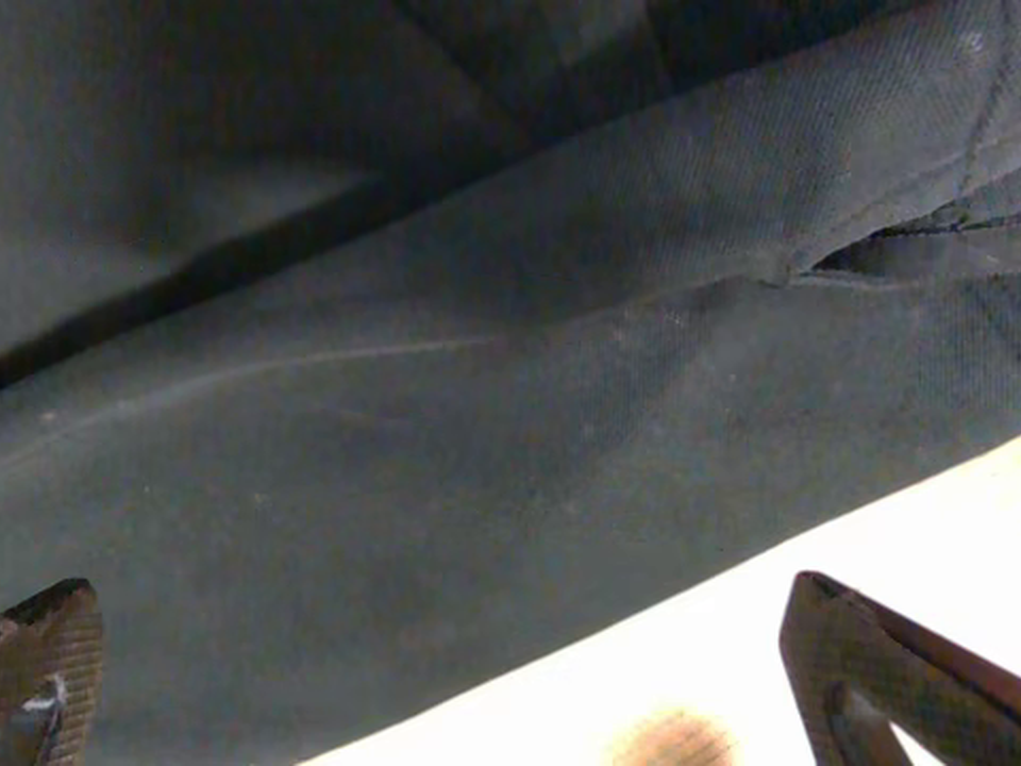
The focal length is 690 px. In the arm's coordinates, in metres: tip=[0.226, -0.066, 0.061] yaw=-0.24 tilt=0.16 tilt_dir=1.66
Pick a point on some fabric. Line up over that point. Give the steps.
Fabric: pixel (562, 381)
Going straight down, the gripper lands at: (453, 442)
Error right in the image ≈ 0.025 m
Error up in the image ≈ 0.016 m
Image right, in the arm's axes = (cos(yaw), sin(yaw)) = (cos(-0.24), sin(-0.24)) = (0.971, -0.238)
Image up, in the arm's axes = (-sin(yaw), cos(yaw)) = (0.238, 0.971)
Move = error right × image right + error up × image up = 0.025 × (0.971, -0.238) + 0.016 × (0.238, 0.971) = (0.028, 0.010) m
New position = tip + move = (0.226, -0.066) + (0.028, 0.010) = (0.254, -0.056) m
Distance to move = √(0.028² + 0.010²) = 0.030 m
Lined up already (within 0.02 m)? 0.030 ≥ 0.02, so no
